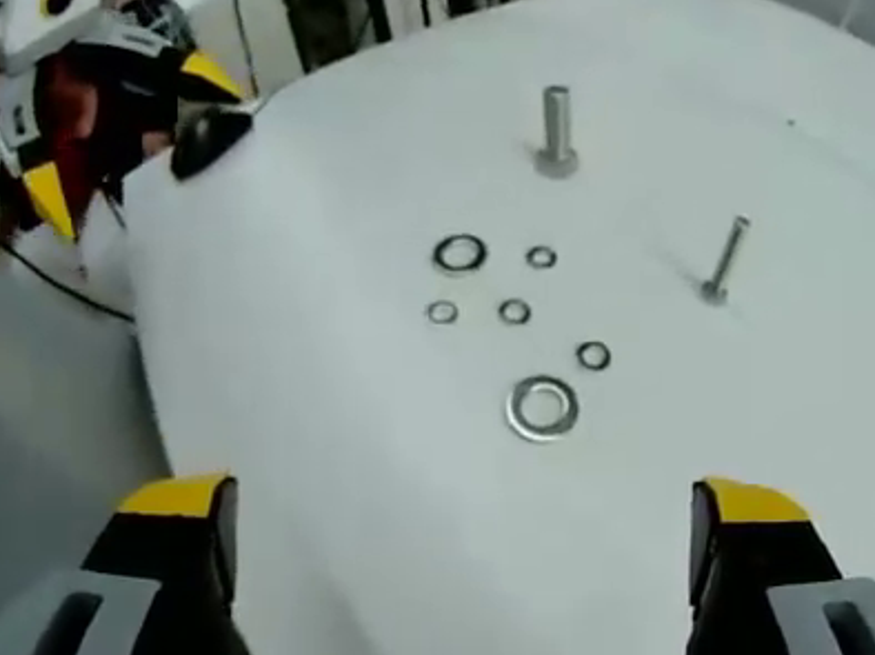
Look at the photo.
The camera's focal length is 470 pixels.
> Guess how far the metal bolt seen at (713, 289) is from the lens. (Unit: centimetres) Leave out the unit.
24.3
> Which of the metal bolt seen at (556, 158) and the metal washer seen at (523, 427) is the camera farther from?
metal bolt
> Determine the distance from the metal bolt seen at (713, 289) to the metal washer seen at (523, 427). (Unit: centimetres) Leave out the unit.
13.9
